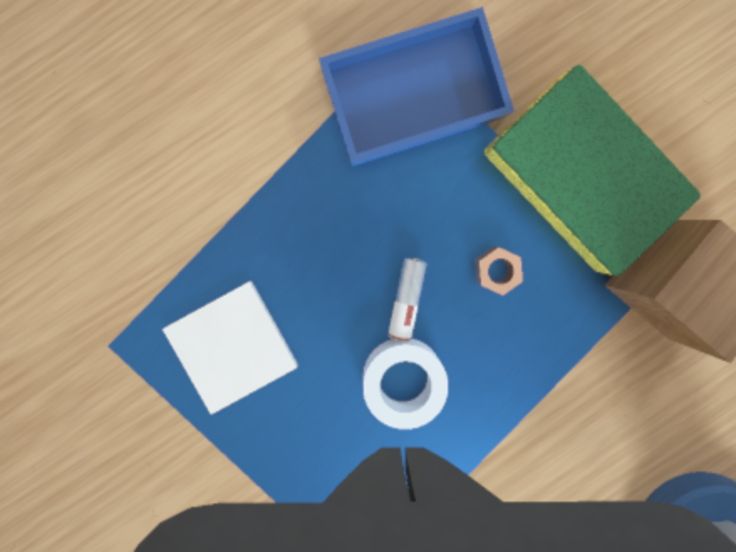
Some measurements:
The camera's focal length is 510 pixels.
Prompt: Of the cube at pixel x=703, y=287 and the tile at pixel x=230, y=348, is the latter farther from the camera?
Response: Yes.

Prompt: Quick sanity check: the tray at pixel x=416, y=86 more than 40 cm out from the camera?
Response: No.

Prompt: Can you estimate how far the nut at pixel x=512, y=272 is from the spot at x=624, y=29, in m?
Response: 0.171 m.

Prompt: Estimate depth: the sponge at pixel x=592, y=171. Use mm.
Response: 297 mm.

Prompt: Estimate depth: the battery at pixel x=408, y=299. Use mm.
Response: 317 mm.

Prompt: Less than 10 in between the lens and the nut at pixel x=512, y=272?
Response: No.

